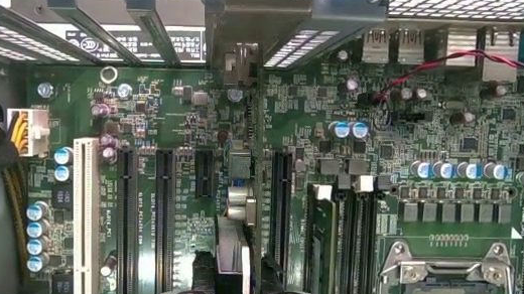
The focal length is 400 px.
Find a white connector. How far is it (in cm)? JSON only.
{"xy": [85, 146], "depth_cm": 20.0}
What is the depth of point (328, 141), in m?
0.211
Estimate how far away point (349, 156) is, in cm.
21.3
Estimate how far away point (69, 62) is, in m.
0.200
